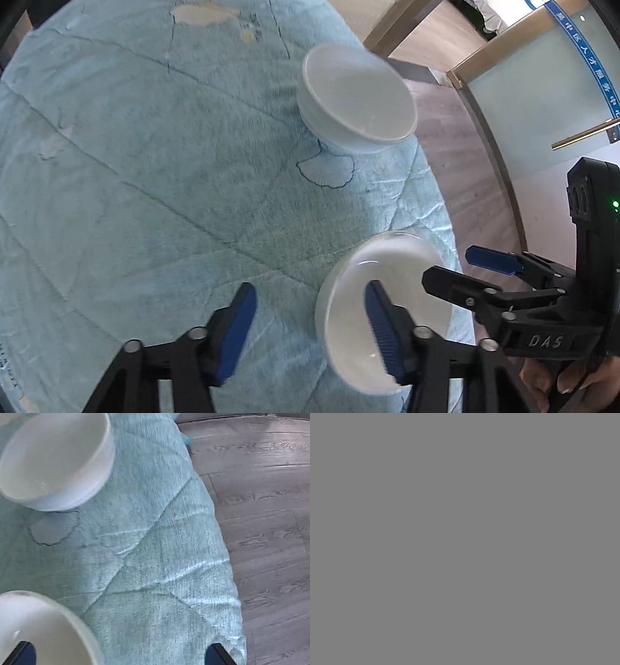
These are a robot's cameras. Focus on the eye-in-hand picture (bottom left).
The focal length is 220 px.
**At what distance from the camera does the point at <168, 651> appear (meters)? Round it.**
Estimated at 0.14 m.

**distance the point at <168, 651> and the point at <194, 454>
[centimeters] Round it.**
They're about 72 cm apart.

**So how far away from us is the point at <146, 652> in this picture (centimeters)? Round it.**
Its depth is about 14 cm.

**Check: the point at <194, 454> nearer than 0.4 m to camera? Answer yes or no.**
No.

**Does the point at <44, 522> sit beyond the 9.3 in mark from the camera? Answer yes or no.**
No.

